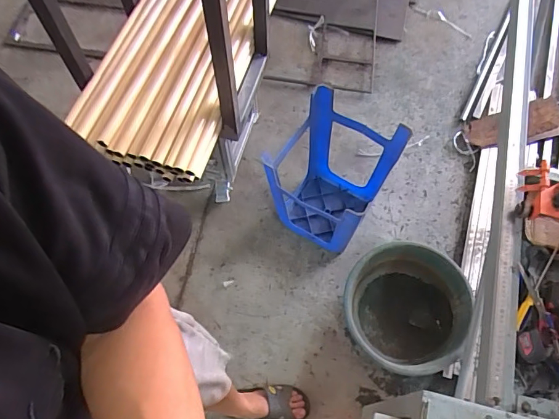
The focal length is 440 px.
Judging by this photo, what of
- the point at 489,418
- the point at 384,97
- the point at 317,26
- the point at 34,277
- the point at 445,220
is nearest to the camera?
the point at 34,277

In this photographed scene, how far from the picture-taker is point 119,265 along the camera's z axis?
30.8cm

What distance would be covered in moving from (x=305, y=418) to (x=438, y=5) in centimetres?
220.4

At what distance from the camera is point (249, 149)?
173.9cm

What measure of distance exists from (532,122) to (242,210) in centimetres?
134.6

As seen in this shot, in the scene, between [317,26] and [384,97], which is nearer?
[384,97]

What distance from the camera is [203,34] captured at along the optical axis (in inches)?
53.94

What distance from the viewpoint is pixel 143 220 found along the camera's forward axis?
0.324m

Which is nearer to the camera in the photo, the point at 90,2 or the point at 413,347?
the point at 413,347

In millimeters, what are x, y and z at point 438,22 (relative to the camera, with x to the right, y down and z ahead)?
(838, -984, 2225)

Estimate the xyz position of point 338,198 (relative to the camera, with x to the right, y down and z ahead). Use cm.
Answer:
(22.7, -4.3, 163.6)

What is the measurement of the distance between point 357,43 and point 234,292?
131.1 centimetres

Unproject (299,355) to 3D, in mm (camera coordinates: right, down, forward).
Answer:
(69, 467, 1392)

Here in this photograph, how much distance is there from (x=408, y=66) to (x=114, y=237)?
203.8cm

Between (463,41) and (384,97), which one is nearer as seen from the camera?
(384,97)

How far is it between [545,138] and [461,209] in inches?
22.71

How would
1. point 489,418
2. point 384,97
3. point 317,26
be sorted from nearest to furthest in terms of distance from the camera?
point 489,418 < point 384,97 < point 317,26

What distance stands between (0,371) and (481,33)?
257.5 centimetres

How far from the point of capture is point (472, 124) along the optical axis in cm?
185.8

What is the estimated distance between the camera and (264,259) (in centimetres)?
156.2

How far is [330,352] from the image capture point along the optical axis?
1392mm

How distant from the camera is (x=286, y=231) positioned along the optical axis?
1.585 meters

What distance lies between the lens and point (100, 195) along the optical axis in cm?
28.1
